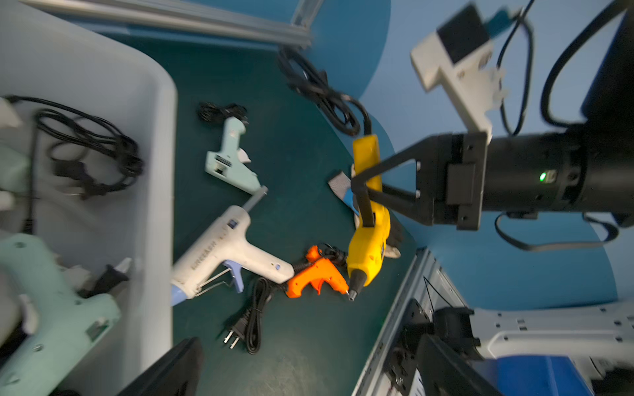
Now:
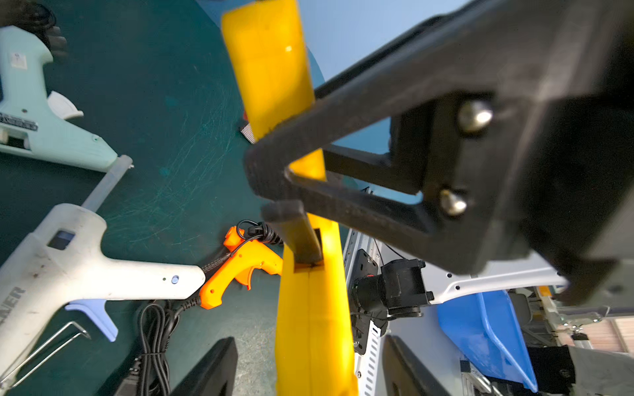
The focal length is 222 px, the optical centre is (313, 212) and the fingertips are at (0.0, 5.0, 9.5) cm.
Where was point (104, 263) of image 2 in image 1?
[246, 243]
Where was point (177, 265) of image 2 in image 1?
[280, 259]
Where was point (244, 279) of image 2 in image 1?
[316, 285]
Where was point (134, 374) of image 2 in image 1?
[245, 318]
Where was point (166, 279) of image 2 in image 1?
[273, 265]
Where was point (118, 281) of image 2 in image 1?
[250, 256]
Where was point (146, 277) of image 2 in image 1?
[263, 259]
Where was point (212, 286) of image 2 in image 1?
[296, 281]
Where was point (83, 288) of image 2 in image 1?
[235, 253]
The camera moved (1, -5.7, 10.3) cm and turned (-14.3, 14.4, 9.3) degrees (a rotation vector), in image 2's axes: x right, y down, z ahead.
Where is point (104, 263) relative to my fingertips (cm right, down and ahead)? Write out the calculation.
Same point in image 1: (246, 243)
Lens distortion: small
Without the rotation = (246, 243) rotated by (14.3, -14.4, -9.3) degrees = (182, 204)
Parallax in x = 182 − 104 = 78 px
Pixels from centre = 182 − 313 = -131 px
Depth = (focal length × move right − pixels from centre × move ahead) ÷ parallax = (222 × 1 − (-131) × 10.3) ÷ 78 = (222 − (-1349.3)) ÷ 78 = 1571.3 ÷ 78 = 20.1 cm
Right of the camera ≈ -19.0 cm
Down from the camera ≈ 4.2 cm
Offset = (right, down, depth) − fingertips = (-19.0, 4.2, 20.1) − (0.0, 5.0, 9.5) = (-19.0, -0.8, 10.6) cm
Is that point where the fingertips would close? no
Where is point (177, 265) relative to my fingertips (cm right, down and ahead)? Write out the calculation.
Same point in image 1: (280, 259)
Lens distortion: small
Without the rotation = (280, 259) rotated by (14.3, -14.4, -9.3) degrees = (225, 214)
Parallax in y = 214 − 265 = -51 px
Pixels from centre = 214 − 212 = 2 px
Depth = (focal length × move down − pixels from centre × move ahead) ÷ parallax = (222 × (-5.7) − 2 × 10.3) ÷ (-51) = (-1265.4 − 20.6) ÷ (-51) = -1286 ÷ (-51) = 25.2 cm
Right of the camera ≈ -15.3 cm
Down from the camera ≈ 5.5 cm
Offset = (right, down, depth) − fingertips = (-15.3, 5.5, 25.2) − (0.0, 5.0, 9.5) = (-15.3, 0.5, 15.7) cm
Is that point where the fingertips would close? no
